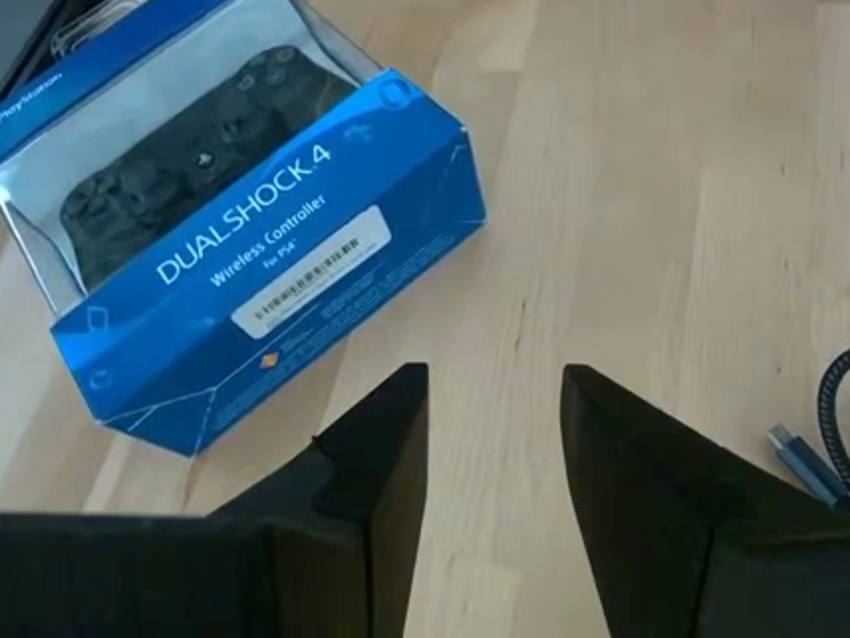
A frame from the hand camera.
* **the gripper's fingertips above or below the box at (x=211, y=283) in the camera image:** below
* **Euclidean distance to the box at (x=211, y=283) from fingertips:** 0.16 m
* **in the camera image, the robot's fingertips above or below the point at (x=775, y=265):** below
